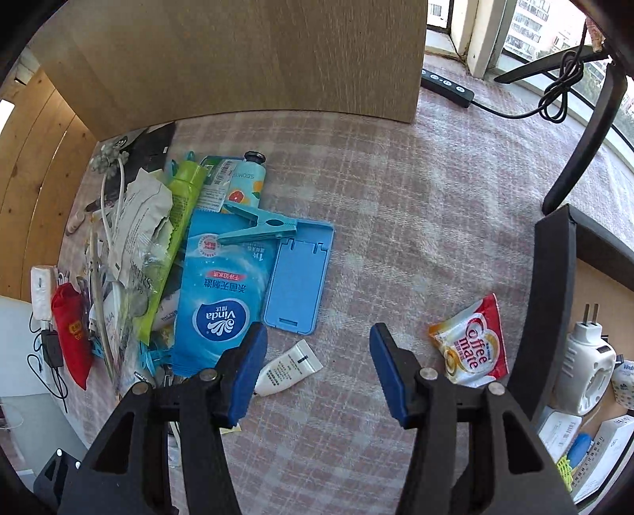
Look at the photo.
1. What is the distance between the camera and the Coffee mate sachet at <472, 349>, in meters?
0.13
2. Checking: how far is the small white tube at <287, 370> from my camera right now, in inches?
6
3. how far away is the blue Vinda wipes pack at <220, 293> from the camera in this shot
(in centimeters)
16
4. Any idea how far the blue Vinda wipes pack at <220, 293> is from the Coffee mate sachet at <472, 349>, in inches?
7
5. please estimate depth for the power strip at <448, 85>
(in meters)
0.16
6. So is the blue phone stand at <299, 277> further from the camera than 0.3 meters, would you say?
no
